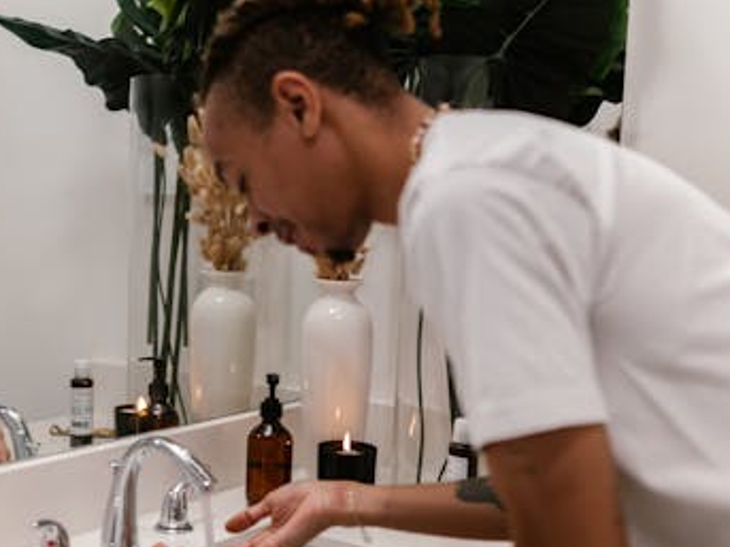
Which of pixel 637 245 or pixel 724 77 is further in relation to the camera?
pixel 724 77

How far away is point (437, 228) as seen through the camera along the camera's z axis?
0.74m

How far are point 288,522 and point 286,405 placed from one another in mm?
621

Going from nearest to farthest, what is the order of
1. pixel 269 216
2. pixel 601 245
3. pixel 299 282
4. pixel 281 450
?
1. pixel 601 245
2. pixel 269 216
3. pixel 281 450
4. pixel 299 282

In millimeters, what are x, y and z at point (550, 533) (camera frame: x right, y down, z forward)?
(127, 182, 742)

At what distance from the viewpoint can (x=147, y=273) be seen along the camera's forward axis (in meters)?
1.61

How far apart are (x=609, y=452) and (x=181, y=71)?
41.3 inches

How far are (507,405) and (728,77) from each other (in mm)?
1012

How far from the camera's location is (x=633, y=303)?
794 millimetres

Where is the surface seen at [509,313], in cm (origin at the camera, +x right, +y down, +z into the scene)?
(10, 3, 72)

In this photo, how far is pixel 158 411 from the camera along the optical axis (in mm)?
1563

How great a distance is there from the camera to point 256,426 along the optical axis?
1.58 meters

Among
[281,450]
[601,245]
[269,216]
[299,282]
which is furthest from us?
[299,282]

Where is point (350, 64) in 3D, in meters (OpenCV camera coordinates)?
(-0.01, -0.18, 0.88)

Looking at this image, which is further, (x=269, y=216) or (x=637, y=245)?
(x=269, y=216)

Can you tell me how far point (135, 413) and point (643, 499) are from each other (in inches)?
34.6

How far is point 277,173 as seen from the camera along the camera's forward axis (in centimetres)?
90

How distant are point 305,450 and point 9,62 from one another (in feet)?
2.46

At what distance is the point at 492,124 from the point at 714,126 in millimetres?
882

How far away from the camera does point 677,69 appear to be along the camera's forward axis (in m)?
1.61

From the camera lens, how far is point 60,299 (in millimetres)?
1423

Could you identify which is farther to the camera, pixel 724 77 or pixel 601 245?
pixel 724 77

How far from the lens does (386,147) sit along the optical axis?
0.87m
